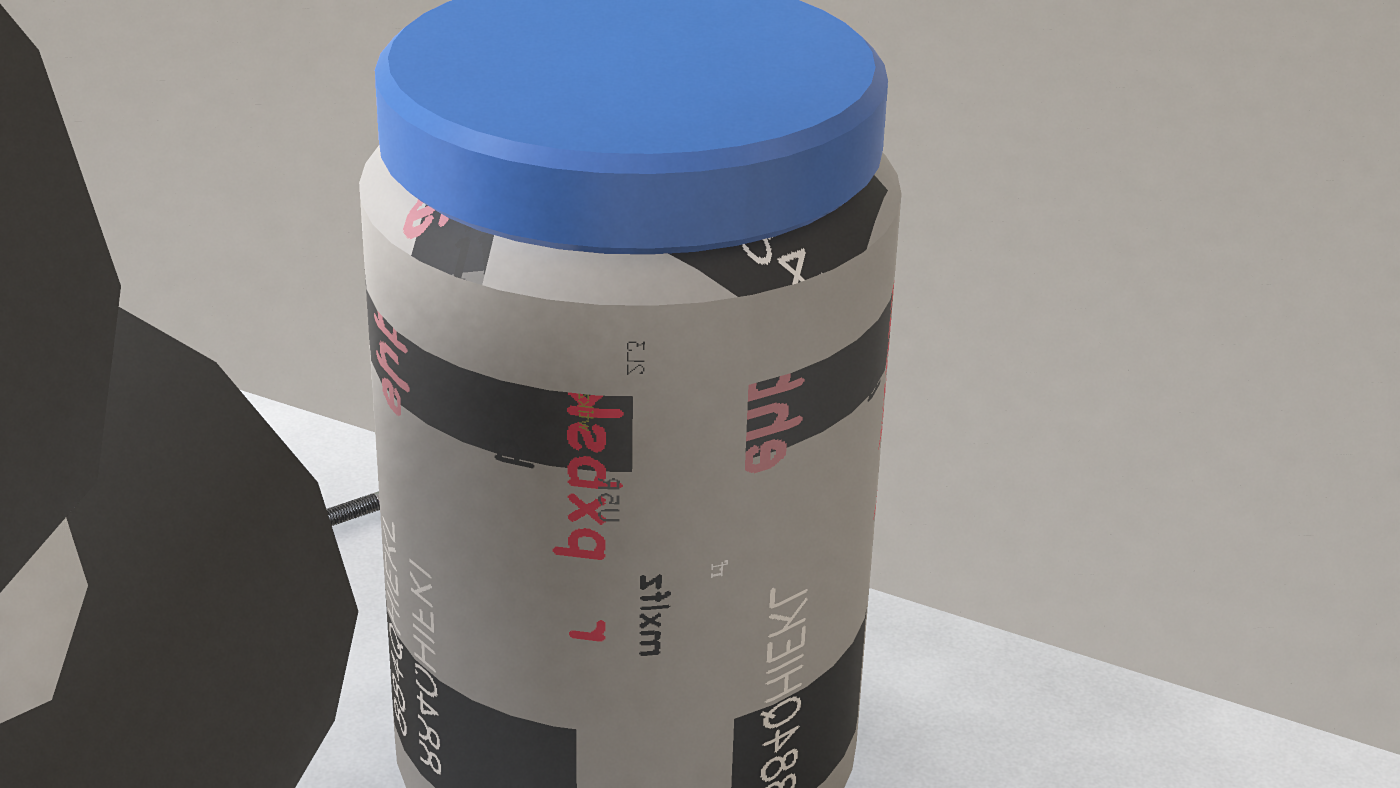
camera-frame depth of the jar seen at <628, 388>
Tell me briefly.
0.29 metres from the camera.
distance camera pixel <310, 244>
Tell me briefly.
Roughly 2.44 metres.
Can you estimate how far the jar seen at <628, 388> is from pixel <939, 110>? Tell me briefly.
My estimate is 2.59 metres.
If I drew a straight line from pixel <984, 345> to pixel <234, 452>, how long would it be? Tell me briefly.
Roughly 2.05 metres.
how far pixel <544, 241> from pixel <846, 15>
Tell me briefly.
The distance is about 2.92 metres.
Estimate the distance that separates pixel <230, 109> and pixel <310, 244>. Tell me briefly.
They're about 0.43 metres apart.
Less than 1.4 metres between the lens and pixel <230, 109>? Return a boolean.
false
